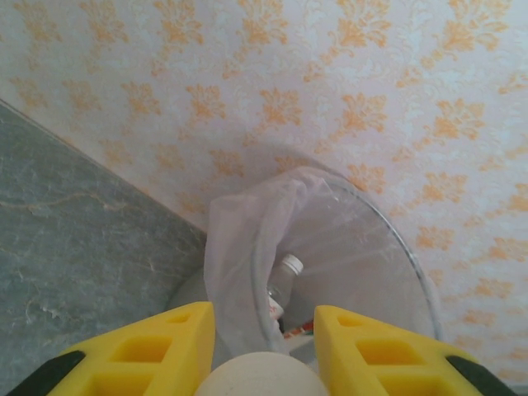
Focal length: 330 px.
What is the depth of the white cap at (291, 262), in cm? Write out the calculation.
Physical span ≈ 3.0 cm
Opposite edges: (285, 257), (301, 270)
Span in the image = √((301 − 285)² + (270 − 257)²) = 21 px
Distance = focal length × physical span ÷ span in the image = 330 × 3.0 ÷ 21 = 47.1 cm
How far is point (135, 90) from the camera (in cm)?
42.0
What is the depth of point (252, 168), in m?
0.458
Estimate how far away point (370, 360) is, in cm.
7.1
